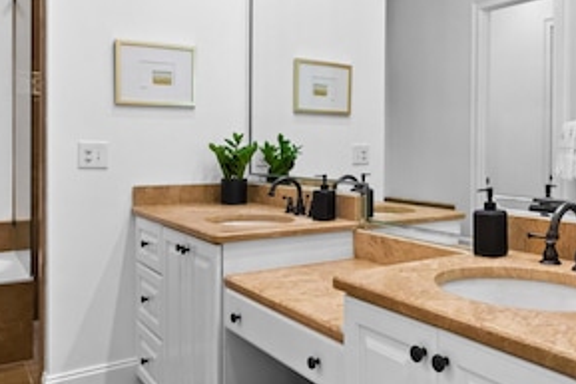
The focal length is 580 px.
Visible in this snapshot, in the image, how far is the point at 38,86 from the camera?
2687mm

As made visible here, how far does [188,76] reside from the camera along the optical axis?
279 cm

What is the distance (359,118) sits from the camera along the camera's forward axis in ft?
6.97

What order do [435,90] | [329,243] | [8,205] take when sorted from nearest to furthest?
[435,90] → [329,243] → [8,205]

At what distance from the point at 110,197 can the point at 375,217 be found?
4.15ft

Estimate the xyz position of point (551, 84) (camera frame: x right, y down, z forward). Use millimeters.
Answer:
(639, -260, 1312)

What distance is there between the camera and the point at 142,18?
2.69 m

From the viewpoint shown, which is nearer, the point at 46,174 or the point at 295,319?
the point at 295,319

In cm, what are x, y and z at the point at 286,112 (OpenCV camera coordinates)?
(1, -36, 261)

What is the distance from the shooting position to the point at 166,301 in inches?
90.0

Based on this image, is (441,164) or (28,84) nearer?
(441,164)

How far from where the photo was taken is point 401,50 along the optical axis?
182 cm

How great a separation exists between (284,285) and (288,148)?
997 millimetres

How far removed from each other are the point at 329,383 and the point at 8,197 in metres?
3.03

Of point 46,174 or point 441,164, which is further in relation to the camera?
point 46,174

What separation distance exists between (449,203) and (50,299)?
1756 millimetres

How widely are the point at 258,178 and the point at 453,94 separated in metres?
1.37

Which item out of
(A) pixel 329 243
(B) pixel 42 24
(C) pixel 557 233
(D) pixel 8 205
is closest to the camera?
(C) pixel 557 233

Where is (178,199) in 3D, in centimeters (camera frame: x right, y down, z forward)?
(-48, 3, 283)

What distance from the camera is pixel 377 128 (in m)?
2.00

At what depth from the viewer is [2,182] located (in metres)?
3.82

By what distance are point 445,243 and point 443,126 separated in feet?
1.13

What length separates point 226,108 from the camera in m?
2.88
